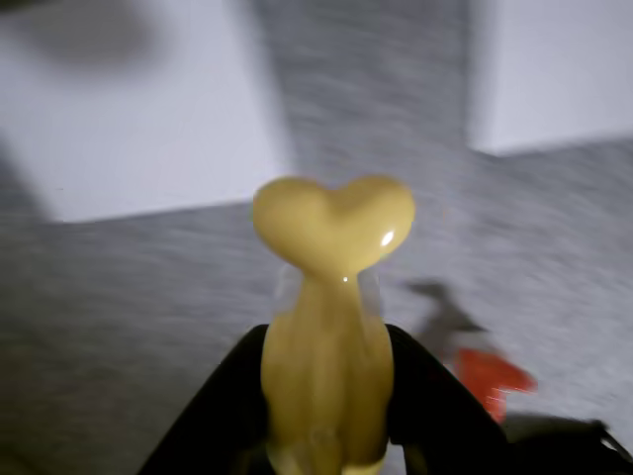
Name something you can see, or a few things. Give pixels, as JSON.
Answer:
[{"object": "yellow toy", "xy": [328, 328]}]

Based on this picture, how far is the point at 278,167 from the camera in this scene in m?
0.224
